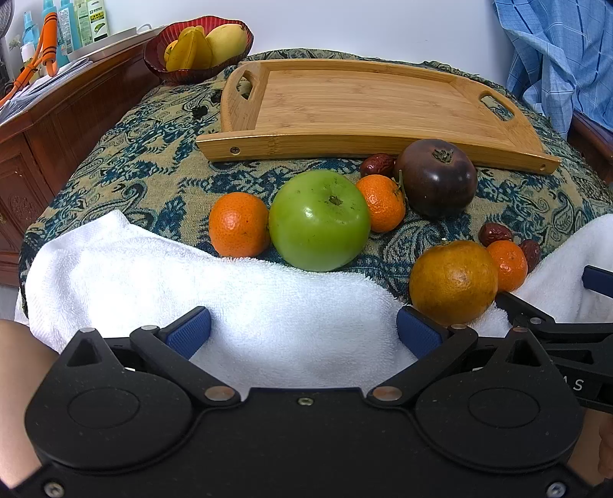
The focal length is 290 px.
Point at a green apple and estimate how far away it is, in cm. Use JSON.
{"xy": [318, 218], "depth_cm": 14.4}
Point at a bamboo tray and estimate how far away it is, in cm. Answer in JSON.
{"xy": [305, 108], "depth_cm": 29.1}
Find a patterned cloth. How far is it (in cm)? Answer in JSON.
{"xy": [148, 168], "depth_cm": 24.7}
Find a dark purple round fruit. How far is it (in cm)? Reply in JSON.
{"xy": [439, 175], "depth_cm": 18.0}
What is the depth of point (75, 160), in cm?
32.6
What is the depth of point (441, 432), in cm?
4.3
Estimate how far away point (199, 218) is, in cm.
20.2
